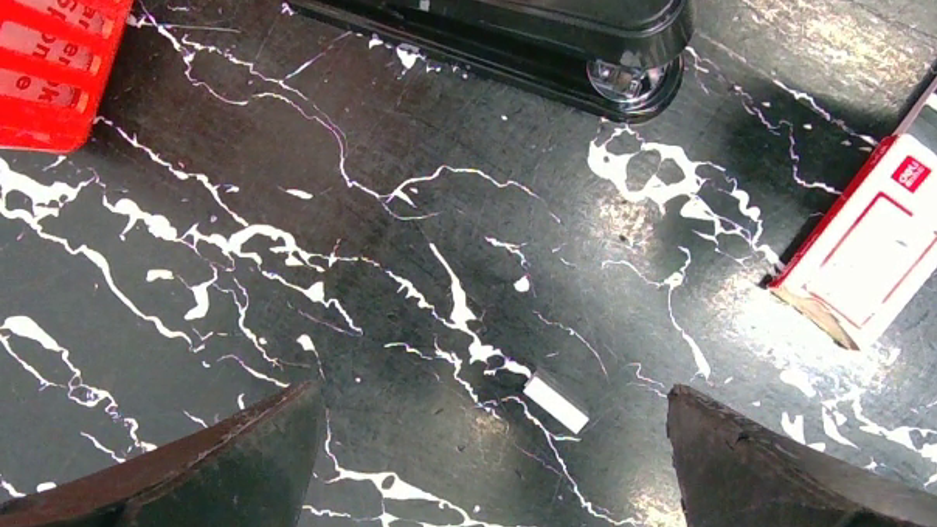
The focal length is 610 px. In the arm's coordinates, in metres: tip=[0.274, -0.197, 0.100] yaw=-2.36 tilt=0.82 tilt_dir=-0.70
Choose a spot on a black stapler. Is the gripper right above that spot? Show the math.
Black stapler: at (584, 25)
Where the gripper would land: (514, 360)
Offset right in the image ≈ 0.022 m
Offset up in the image ≈ 0.099 m
Image right, in the arm's axes = (cos(yaw), sin(yaw)) = (cos(-2.36), sin(-2.36)) = (-0.710, -0.704)
Image up, in the arm's axes = (-sin(yaw), cos(yaw)) = (0.704, -0.710)
Move = offset right * image right + offset up * image up = 0.022 * (-0.710, -0.704) + 0.099 * (0.704, -0.710) = (0.054, -0.086) m
Target = tip + move = (0.274, -0.197) + (0.054, -0.086) = (0.328, -0.283) m
Distance to move = sqrt(0.054^2 + (-0.086)^2) = 0.102 m
Lined up (within 0.02 m)? 0.102 >= 0.02, so no
